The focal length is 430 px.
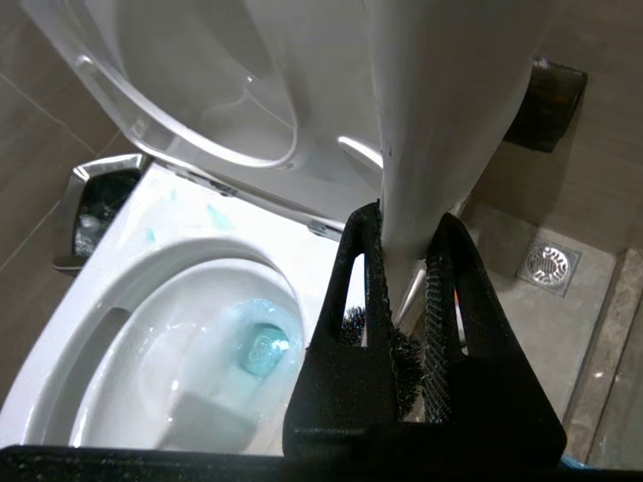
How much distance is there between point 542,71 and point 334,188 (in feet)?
1.099

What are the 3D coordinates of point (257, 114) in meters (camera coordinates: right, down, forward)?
(-0.062, -0.126, 0.433)

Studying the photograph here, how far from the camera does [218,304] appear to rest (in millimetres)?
654

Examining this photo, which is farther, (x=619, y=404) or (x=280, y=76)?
(x=619, y=404)

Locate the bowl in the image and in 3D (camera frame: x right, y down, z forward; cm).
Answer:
(151,268), at (-22.0, 3.5, 58.0)

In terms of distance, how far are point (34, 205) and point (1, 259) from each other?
4.30 inches

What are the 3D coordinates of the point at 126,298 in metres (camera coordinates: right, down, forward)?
(-0.253, 0.075, 0.585)

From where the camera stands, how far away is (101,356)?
22.94 inches

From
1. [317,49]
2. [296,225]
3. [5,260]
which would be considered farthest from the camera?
[5,260]

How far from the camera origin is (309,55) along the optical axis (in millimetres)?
254

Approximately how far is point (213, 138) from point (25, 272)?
0.614 meters

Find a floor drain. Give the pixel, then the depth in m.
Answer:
(549, 264), 0.832 m

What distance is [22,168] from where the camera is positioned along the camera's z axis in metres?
0.774

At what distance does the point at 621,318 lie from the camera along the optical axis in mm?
708

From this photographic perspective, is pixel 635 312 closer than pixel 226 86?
No

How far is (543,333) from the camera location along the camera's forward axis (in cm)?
78.1

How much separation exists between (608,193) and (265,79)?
0.590 metres

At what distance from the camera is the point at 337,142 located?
32.5 centimetres

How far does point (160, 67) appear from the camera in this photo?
40.9 cm
